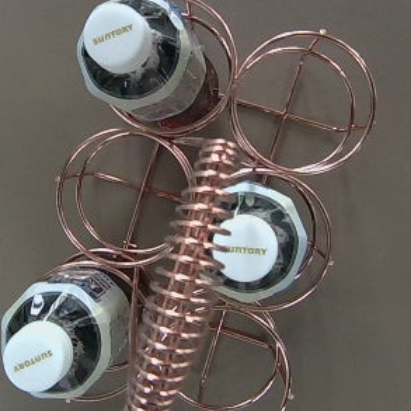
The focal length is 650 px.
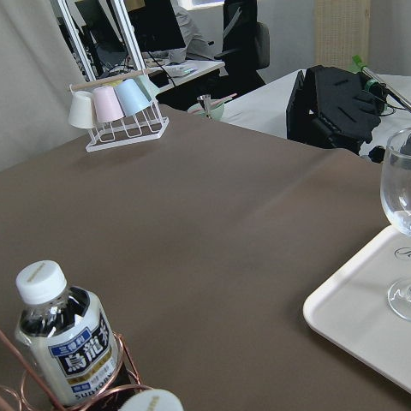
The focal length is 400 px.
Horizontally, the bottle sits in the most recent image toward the left.
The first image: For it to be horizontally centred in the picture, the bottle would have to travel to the right.
